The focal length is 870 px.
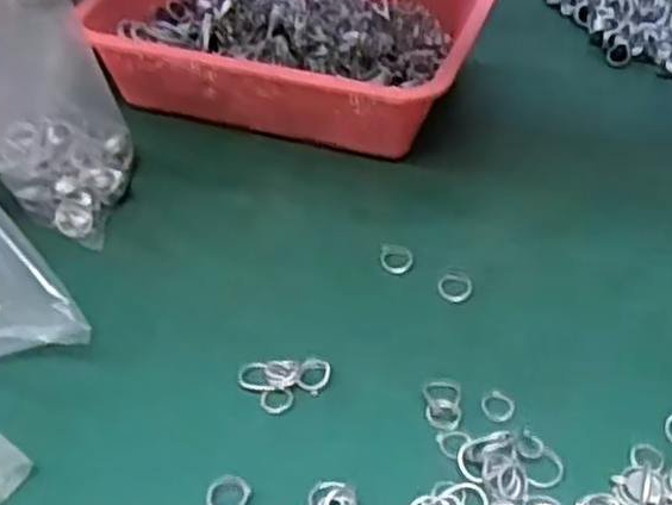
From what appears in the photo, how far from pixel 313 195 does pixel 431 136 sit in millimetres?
111

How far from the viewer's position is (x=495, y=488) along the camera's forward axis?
1.450 feet

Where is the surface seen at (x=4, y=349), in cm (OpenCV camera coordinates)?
(-18.8, 5.5, 50.9)

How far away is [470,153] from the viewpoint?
65.5cm

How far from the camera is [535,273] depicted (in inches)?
22.41

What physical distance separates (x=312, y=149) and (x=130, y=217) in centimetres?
14.2

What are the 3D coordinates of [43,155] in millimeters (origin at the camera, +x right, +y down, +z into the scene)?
(-196, -65, 600)

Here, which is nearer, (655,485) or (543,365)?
(655,485)

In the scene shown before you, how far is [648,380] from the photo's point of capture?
507mm

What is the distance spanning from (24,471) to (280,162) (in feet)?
0.945

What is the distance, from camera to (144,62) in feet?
2.187

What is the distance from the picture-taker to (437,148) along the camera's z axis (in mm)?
658

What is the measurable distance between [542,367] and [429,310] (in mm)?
81

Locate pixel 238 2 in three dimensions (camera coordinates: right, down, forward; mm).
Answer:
(-80, -208, 730)

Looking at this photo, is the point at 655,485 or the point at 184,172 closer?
the point at 655,485

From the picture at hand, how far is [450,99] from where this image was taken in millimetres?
693

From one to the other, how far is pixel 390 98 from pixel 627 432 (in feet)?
0.979

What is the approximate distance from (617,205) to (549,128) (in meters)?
0.090

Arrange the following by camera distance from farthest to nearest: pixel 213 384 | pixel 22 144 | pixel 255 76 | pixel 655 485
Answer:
pixel 255 76 > pixel 22 144 > pixel 213 384 > pixel 655 485

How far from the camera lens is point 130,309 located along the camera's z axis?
54.4 cm

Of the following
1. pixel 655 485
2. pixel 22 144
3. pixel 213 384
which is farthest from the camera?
pixel 22 144

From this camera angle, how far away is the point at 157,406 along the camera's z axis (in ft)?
1.582

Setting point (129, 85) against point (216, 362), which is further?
point (129, 85)
